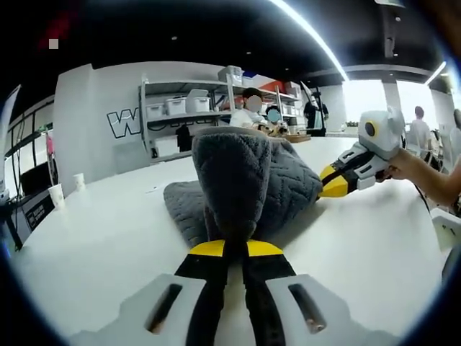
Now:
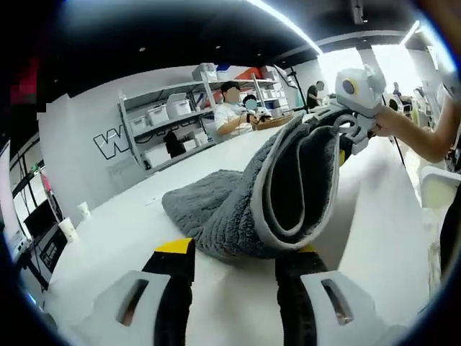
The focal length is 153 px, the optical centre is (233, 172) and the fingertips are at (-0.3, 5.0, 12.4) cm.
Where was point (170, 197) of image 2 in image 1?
[174, 190]
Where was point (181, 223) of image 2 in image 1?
[185, 223]
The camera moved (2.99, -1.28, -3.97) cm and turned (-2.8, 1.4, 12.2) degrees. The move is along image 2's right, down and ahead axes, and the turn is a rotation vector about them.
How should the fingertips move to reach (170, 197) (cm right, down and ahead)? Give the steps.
Match in image 1: (174, 190)
Lens distortion: small
Corrected for the turn = (174, 190) rotated by (2.8, -1.4, -12.2) degrees = (174, 195)
Disparity in x = 174 - 170 = 4 px, too small to triangulate
Estimated depth: about 33.6 cm
Right of the camera: about -14.9 cm
Down from the camera: about 5.9 cm
Offset = (right, down, depth) - fingertips = (-14.9, 5.9, 33.6) - (-0.3, 5.0, 12.4) = (-14.6, 0.9, 21.2) cm
If I closed now, would that point be between the fingertips? no
